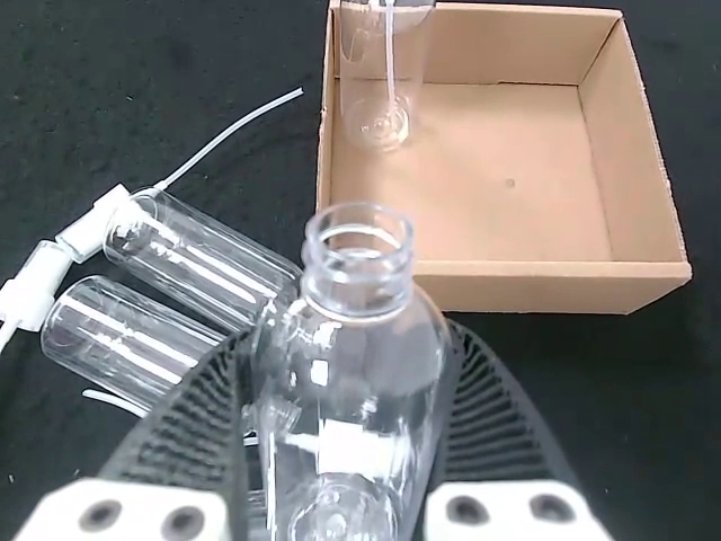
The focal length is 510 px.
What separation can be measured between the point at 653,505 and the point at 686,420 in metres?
0.04

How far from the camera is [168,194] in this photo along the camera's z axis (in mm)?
274

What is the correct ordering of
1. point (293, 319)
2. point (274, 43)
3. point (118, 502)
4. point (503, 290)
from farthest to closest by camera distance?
point (274, 43)
point (503, 290)
point (293, 319)
point (118, 502)

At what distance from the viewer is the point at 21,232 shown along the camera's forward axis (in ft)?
0.89

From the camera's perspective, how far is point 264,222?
0.27 m

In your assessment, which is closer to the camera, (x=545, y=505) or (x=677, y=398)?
(x=545, y=505)

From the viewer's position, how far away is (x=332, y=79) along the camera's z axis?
29.1 cm

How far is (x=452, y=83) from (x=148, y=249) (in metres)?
0.21

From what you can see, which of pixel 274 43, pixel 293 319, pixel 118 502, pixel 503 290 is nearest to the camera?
pixel 118 502

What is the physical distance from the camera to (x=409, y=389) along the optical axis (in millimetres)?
107

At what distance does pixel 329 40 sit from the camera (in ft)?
0.92

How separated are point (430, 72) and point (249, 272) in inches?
6.92

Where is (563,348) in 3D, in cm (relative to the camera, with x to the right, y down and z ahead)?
(10.2, 4.1, 25.0)

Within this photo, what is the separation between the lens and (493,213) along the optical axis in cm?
29.0

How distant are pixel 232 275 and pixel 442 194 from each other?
0.13 m

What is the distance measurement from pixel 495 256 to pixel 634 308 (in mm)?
71

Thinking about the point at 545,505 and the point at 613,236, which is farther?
the point at 613,236

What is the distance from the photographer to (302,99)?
30.4 centimetres

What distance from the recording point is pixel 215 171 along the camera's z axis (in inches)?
11.12

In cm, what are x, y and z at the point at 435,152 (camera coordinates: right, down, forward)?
(4.9, -6.8, 30.9)

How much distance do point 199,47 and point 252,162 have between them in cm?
8.8

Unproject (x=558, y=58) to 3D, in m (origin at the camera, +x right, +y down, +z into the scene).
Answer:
(0.123, -0.125, 0.311)

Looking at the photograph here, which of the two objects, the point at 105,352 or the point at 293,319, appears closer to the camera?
the point at 293,319
